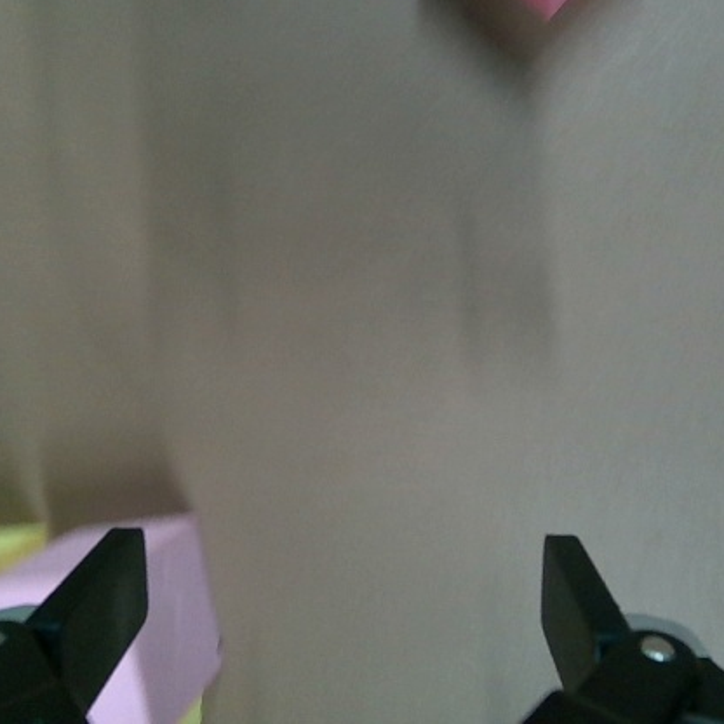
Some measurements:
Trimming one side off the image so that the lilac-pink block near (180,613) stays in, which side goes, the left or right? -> right
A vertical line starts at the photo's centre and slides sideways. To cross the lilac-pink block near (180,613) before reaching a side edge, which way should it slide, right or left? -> left
